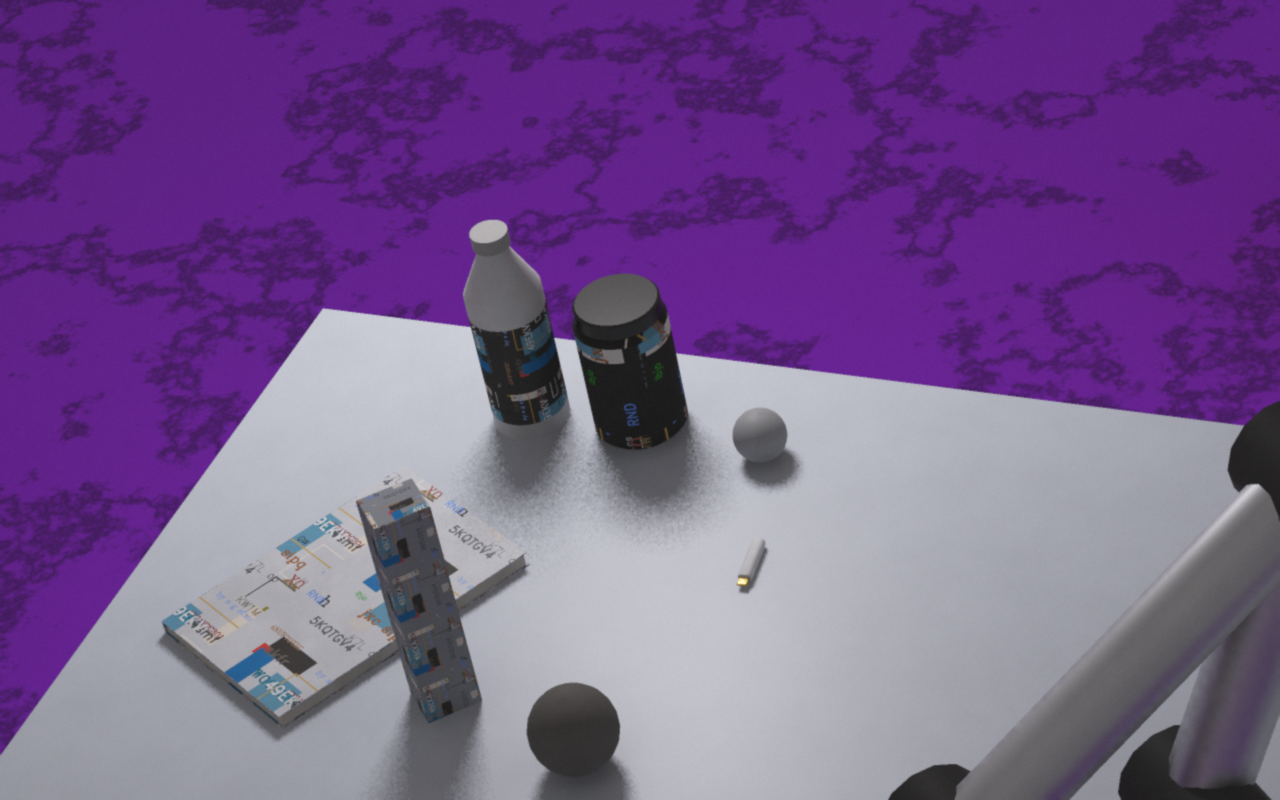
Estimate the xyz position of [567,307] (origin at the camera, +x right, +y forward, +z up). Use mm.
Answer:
(-91, 4621, 116)

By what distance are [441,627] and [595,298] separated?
33.4 centimetres

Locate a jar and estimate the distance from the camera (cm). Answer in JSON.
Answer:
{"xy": [629, 361], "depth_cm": 283.3}

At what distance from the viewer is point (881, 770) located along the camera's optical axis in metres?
2.573

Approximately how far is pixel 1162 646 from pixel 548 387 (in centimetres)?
86.6

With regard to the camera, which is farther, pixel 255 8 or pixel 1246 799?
pixel 255 8

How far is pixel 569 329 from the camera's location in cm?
458.5

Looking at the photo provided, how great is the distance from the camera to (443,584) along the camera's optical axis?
262.3 cm

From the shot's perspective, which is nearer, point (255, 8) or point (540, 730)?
point (540, 730)

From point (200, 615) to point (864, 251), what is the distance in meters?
1.935

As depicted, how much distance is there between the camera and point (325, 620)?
277.8 centimetres

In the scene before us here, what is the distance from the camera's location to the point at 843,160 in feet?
15.644

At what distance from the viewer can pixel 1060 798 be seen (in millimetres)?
2167

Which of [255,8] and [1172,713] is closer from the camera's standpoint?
[1172,713]

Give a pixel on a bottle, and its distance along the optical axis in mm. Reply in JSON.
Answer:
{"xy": [513, 338], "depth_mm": 2865}

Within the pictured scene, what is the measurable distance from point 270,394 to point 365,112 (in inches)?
80.87

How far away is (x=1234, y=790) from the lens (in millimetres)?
2215

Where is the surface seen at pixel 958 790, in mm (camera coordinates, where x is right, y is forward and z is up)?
(190, 2184, -232)

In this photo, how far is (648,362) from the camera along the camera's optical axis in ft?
9.315
